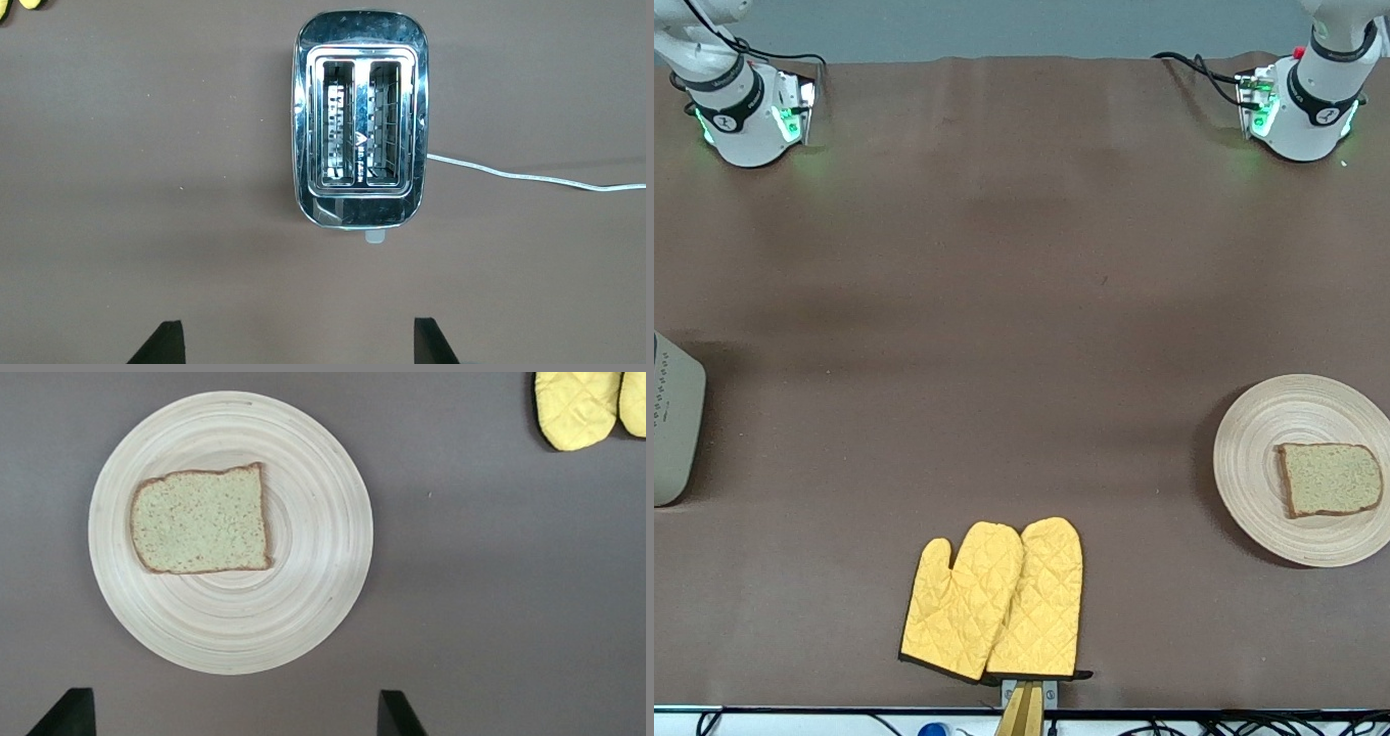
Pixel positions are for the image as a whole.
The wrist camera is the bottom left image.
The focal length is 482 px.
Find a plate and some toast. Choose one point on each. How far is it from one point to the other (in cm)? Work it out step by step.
Plate: at (325, 556), depth ≈ 53.2 cm
Toast: at (202, 520), depth ≈ 51.2 cm
Difference across the image ≈ 13.8 cm
Depth difference = 53.2 - 51.2 = 2.0 cm
Straight-line distance = sqrt(difference across the image^2 + depth difference^2) = sqrt(13.8^2 + 2.0^2) = 13.9 cm
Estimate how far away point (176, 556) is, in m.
0.514
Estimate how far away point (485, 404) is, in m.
0.548
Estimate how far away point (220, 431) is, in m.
0.506
